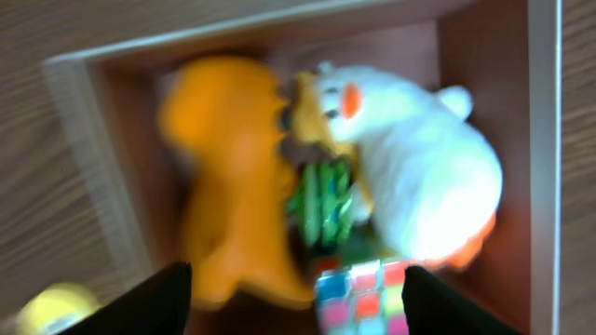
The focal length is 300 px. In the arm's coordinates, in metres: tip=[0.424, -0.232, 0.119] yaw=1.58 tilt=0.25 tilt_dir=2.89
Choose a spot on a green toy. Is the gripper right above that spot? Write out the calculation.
Green toy: pixel (319, 201)
Spot straight below the gripper: (288, 192)
Gap right in the picture ≈ 0.018 m
Gap up in the picture ≈ -0.002 m
Picture right, in the arm's axes = (cos(yaw), sin(yaw)) = (cos(1.58), sin(1.58)) = (-0.009, 1.000)
Picture up, in the arm's axes = (-sin(yaw), cos(yaw)) = (-1.000, -0.009)
Move = gap right × picture right + gap up × picture up = 0.018 × (-0.009, 1.000) + (-0.002) × (-1.000, -0.009) = (0.002, 0.018) m
New position = tip + move = (0.424, -0.232) + (0.002, 0.018) = (0.426, -0.214) m
Distance to move = √(0.002² + 0.018²) = 0.018 m
Lined up (within 0.02 m)? 0.018 < 0.02, so yes
